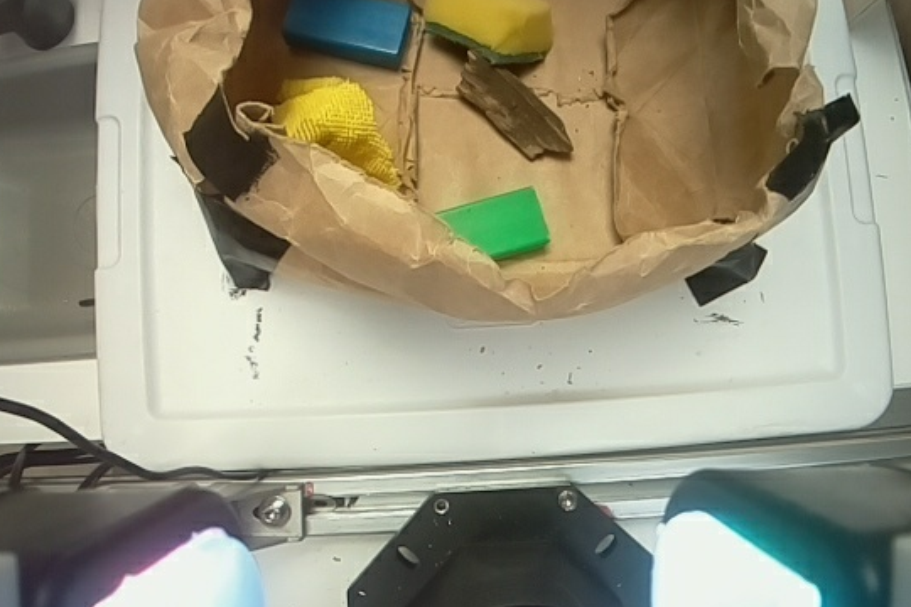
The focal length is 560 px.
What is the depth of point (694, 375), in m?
0.275
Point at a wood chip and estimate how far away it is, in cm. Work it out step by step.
Pixel: (490, 90)
Edge pixels: (465, 64), (561, 153)
Apparent span = √((561 - 465)² + (153 - 64)²) = 131 px
Actual span ≈ 6.5 cm
Depth = focal length · actual span / apparent span = 560 · 6.5 / 131 = 27.8 cm
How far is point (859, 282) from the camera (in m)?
0.275
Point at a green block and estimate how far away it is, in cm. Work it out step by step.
Pixel: (505, 225)
Edge pixels: (487, 200), (503, 258)
Apparent span = √((503 - 487)² + (258 - 200)²) = 60 px
Actual span ≈ 3.0 cm
Depth = focal length · actual span / apparent span = 560 · 3.0 / 60 = 28.0 cm
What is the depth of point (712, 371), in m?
0.275
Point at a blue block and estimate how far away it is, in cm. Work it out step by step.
Pixel: (358, 27)
Edge pixels: (288, 12), (405, 38)
Apparent span = √((405 - 288)² + (38 - 12)²) = 120 px
Actual span ≈ 6.1 cm
Depth = focal length · actual span / apparent span = 560 · 6.1 / 120 = 28.5 cm
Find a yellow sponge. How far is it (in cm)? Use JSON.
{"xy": [471, 10], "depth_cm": 26.0}
